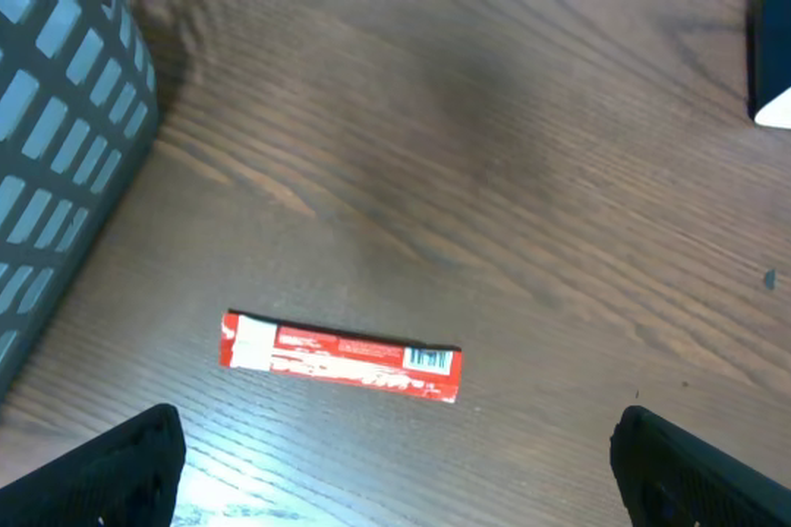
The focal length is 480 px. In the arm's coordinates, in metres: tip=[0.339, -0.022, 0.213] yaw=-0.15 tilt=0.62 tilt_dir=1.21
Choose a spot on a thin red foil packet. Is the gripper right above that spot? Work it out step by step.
Thin red foil packet: pixel (343, 356)
Going straight down, the gripper lands at: (342, 366)
Error right in the picture ≈ 0.001 m
Error up in the picture ≈ 0.007 m
Picture right, in the arm's axes = (cos(yaw), sin(yaw)) = (cos(-0.15), sin(-0.15)) = (0.989, -0.149)
Picture up, in the arm's axes = (-sin(yaw), cos(yaw)) = (0.149, 0.989)
Move = error right × picture right + error up × picture up = 0.001 × (0.989, -0.149) + 0.007 × (0.149, 0.989) = (0.002, 0.007) m
New position = tip + move = (0.339, -0.022) + (0.002, 0.007) = (0.341, -0.015) m
Length of the move = √(0.002² + 0.007²) = 0.007 m
Lined up (within 0.02 m)? 0.007 < 0.02, so yes
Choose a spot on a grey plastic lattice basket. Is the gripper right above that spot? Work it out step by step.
Grey plastic lattice basket: pixel (10, 174)
Going straight down, the gripper lands at: (342, 366)
Error right in the picture ≈ -0.145 m
Error up in the picture ≈ 0.085 m
Picture right, in the arm's axes = (cos(yaw), sin(yaw)) = (cos(-0.15), sin(-0.15)) = (0.989, -0.149)
Picture up, in the arm's axes = (-sin(yaw), cos(yaw)) = (0.149, 0.989)
Move = error right × picture right + error up × picture up = -0.145 × (0.989, -0.149) + 0.085 × (0.149, 0.989) = (-0.131, 0.106) m
New position = tip + move = (0.339, -0.022) + (-0.131, 0.106) = (0.208, 0.084) m
Length of the move = √((-0.131)² + 0.106²) = 0.169 m
Lined up (within 0.02 m)? 0.169 ≥ 0.02, so no
